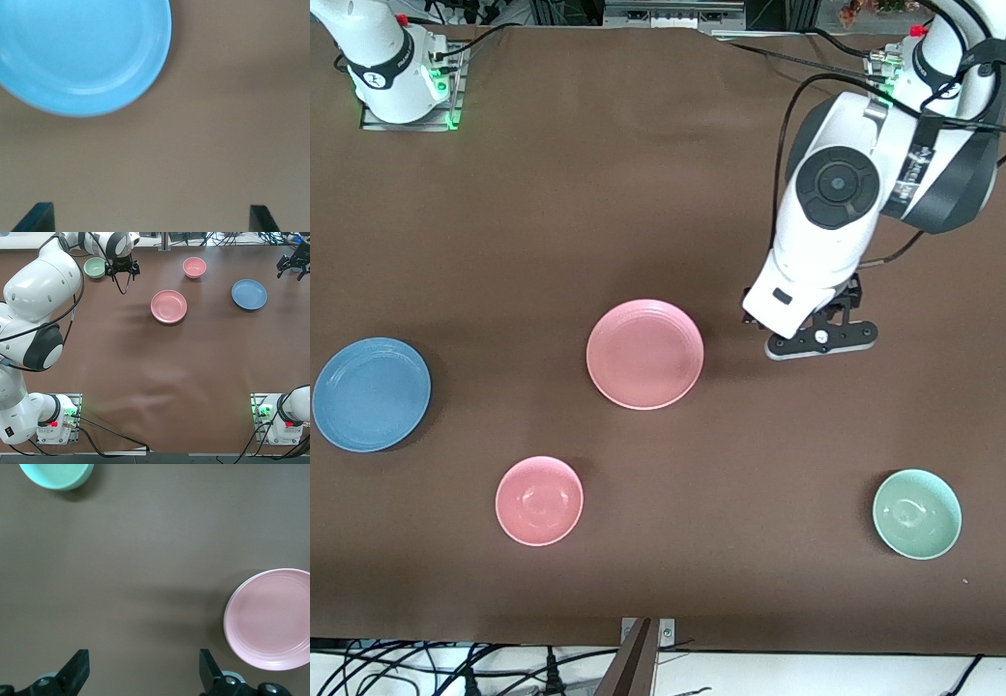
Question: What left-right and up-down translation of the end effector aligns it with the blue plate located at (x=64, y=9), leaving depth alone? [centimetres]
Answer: left: 9.7, up: 12.1

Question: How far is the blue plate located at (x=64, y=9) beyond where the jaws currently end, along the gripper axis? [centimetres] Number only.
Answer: 17.6

